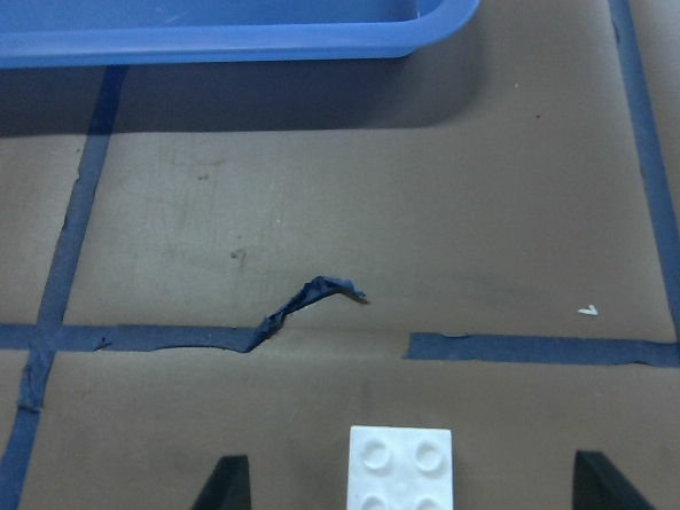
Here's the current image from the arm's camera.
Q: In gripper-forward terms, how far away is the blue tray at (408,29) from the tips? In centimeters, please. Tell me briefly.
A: 6.9cm more.
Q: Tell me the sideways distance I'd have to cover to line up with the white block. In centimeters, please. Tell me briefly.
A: Best guess: 0.2cm to the left.
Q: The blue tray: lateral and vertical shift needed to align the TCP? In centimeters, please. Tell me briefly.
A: Shift it 0.4cm to the right and 14.9cm up.
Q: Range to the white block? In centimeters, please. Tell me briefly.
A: The depth is 16.4cm.
